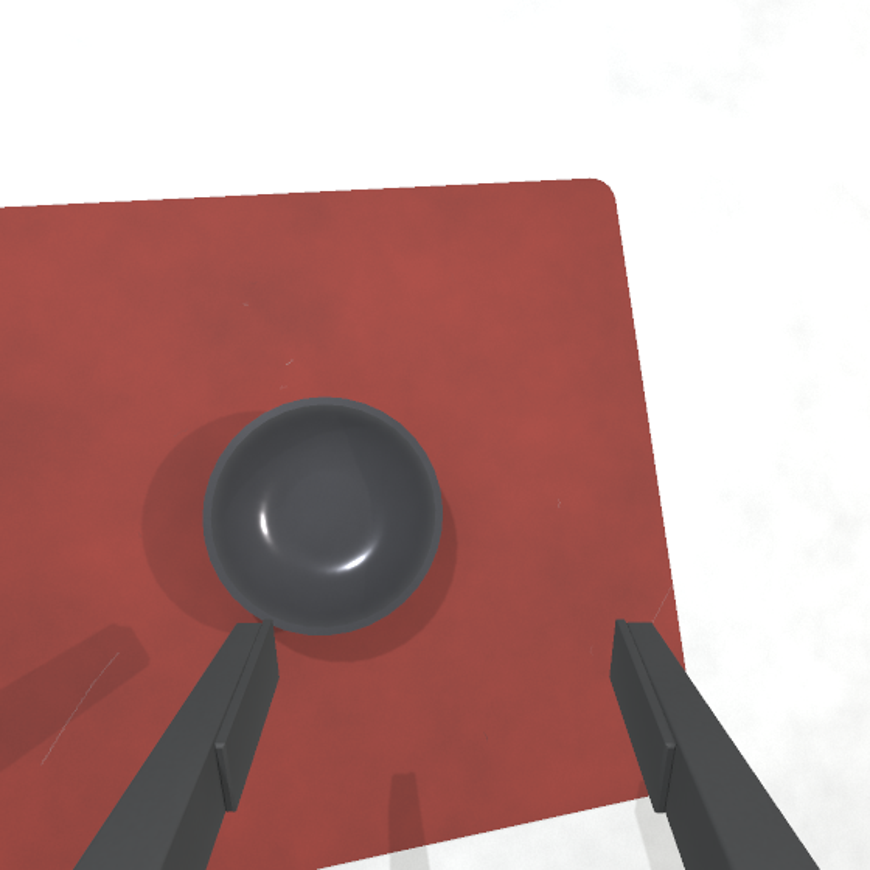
Operator: What's the straight-line gap from fingertip to the bowl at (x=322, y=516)? A rough figure will do. Use a full sentence.
Robot: Right now, the bowl is 0.14 m from the gripper tips.
Operator: Is point (x=45, y=162) further left than the gripper is? Answer yes or no.
Robot: Yes
Operator: how far till the fingertips are even with point (x=454, y=831)
A rough figure will do. Use a full sentence.
Robot: The approach depth from the fingertips to point (x=454, y=831) is about 0.08 m.
Operator: which way to nudge the arm for point (x=665, y=72), left or right
Use a full sentence.
Robot: In this image, point (x=665, y=72) sits on the gripper's right.
Operator: camera to point (x=45, y=162) distance pls
A rough figure will do. Use a full sentence.
Robot: Seen from the camera, point (x=45, y=162) lies at a depth of 0.28 m.
Operator: How should I move — left/right, up/down — so the gripper aims at point (x=454, y=831)? A rough figure will do. Use a full sentence.
Robot: To line the gripper up with point (x=454, y=831), it should move 0.01 m right and 0.16 m down.
